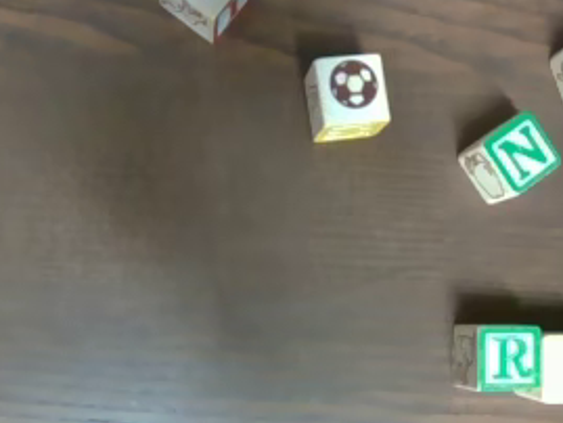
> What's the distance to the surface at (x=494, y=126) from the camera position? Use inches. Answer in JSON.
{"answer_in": 13.2}
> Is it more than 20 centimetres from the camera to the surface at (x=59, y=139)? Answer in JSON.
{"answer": true}
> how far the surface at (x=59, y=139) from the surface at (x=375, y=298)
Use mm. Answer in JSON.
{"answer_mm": 161}
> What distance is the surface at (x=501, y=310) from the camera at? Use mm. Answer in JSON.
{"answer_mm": 323}
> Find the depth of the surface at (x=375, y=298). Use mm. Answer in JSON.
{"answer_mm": 317}
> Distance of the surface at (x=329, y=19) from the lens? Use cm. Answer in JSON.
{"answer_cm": 33.4}
